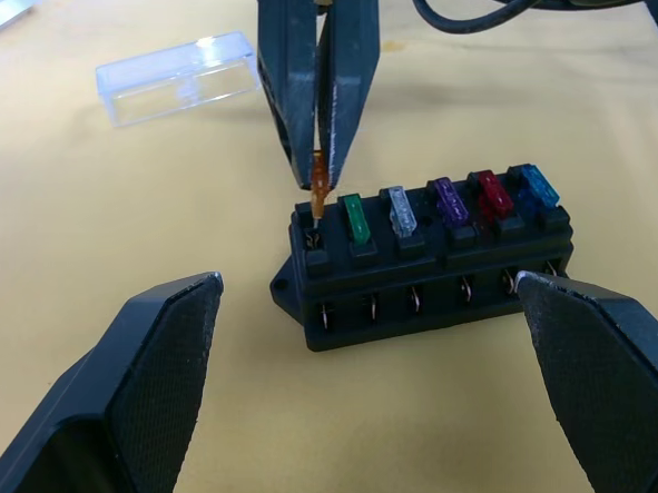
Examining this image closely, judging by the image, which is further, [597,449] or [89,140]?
[89,140]

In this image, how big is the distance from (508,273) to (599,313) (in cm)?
7.9

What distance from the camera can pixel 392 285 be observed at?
0.477ft

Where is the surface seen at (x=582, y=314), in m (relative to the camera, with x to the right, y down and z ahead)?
(0.045, 0.012, 0.077)

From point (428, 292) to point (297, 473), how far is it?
70 mm

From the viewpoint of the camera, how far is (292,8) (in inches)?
4.74

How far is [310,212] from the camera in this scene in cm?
15.2

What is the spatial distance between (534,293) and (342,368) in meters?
0.073

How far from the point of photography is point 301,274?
0.143 metres

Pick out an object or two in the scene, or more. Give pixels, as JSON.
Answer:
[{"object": "clear cover", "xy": [177, 76]}]

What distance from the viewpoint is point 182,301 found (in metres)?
0.079

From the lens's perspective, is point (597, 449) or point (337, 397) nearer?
point (597, 449)

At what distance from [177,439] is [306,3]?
113 mm

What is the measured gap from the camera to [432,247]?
0.481ft

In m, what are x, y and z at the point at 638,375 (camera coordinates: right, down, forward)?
(0.045, 0.019, 0.063)

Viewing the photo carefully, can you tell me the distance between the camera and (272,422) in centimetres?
13.5

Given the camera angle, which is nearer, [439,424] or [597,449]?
[597,449]

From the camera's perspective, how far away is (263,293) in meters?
0.171
